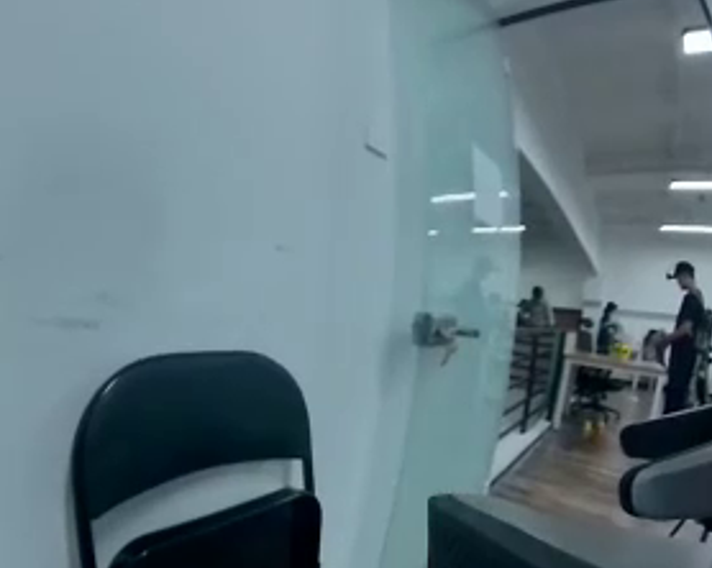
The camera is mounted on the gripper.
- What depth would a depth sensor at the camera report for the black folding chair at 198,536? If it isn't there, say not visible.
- 451 mm.
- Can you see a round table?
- Nope.
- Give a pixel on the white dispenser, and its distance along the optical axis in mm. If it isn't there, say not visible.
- not visible
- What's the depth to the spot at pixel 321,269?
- 809 mm.
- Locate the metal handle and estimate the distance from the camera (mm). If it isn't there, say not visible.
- 444,333, 958 mm
